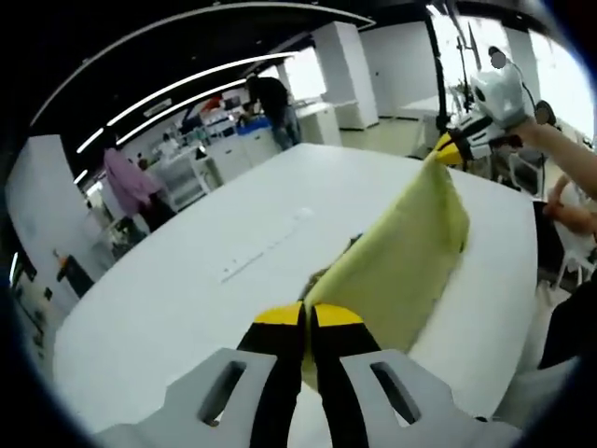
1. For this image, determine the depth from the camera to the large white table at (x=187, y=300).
The large white table at (x=187, y=300) sits about 38.7 centimetres away.
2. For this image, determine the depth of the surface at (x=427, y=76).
The surface at (x=427, y=76) sits about 275.7 centimetres away.
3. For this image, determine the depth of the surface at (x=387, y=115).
The surface at (x=387, y=115) sits about 411.1 centimetres away.
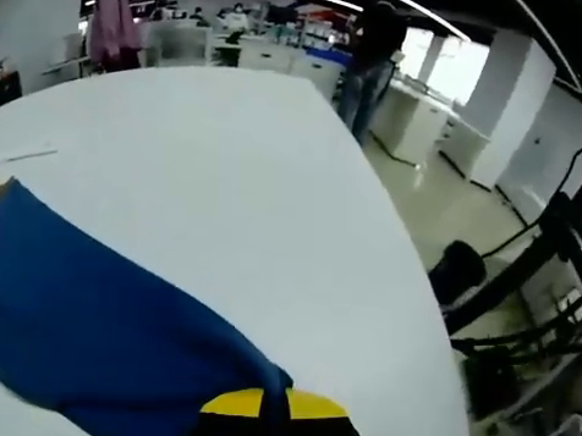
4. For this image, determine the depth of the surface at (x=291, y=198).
The surface at (x=291, y=198) sits about 23.3 centimetres away.
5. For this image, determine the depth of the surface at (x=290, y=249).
The surface at (x=290, y=249) sits about 18.7 centimetres away.
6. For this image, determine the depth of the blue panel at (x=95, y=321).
The blue panel at (x=95, y=321) sits about 11.2 centimetres away.
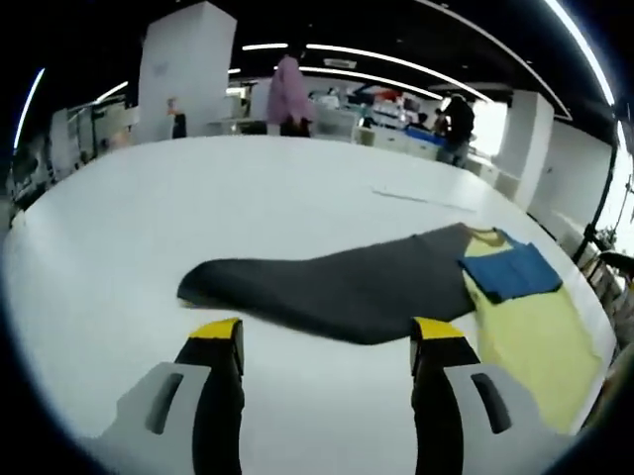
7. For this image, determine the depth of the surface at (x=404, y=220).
The surface at (x=404, y=220) sits about 35.0 centimetres away.
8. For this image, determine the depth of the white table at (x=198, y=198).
The white table at (x=198, y=198) sits about 34.2 centimetres away.
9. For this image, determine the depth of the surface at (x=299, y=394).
The surface at (x=299, y=394) sits about 11.2 centimetres away.
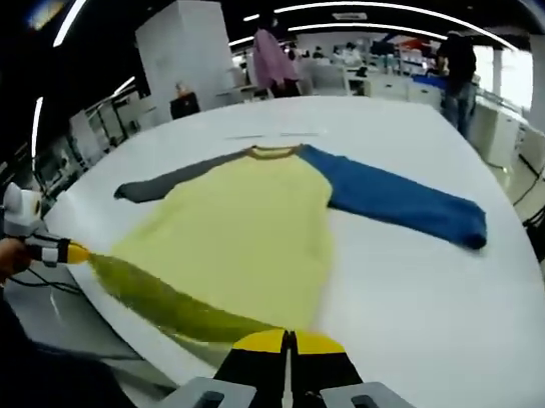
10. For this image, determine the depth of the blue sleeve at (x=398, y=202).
The blue sleeve at (x=398, y=202) sits about 26.3 centimetres away.
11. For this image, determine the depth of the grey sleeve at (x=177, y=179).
The grey sleeve at (x=177, y=179) sits about 48.2 centimetres away.
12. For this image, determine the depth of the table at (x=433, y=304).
The table at (x=433, y=304) sits about 14.4 centimetres away.
